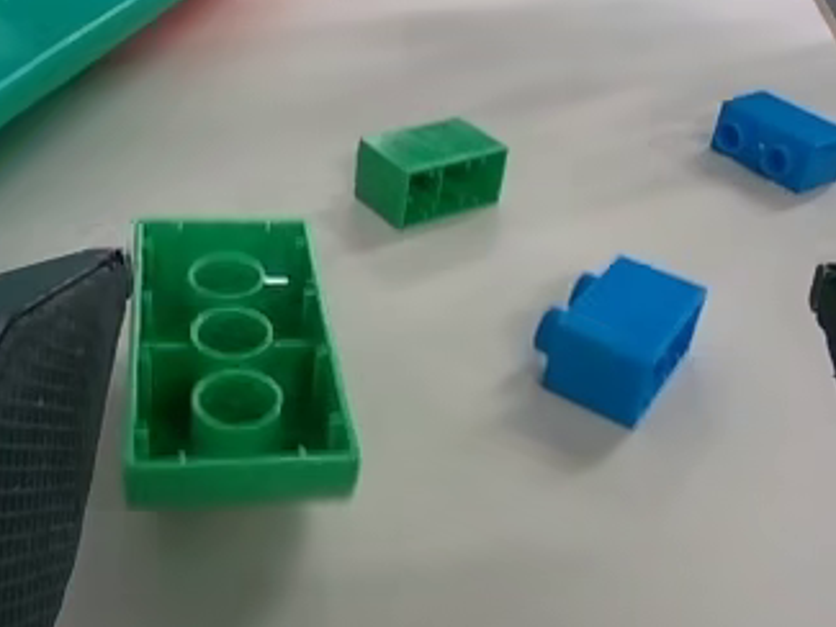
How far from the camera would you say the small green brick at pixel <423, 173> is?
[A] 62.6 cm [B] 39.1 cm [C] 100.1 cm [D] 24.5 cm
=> D
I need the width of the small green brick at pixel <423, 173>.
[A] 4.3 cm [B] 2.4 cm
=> B
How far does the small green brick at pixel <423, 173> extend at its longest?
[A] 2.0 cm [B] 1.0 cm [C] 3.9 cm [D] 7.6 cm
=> C
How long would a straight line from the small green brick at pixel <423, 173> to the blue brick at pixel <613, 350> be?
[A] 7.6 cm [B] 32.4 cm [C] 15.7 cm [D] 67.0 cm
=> A
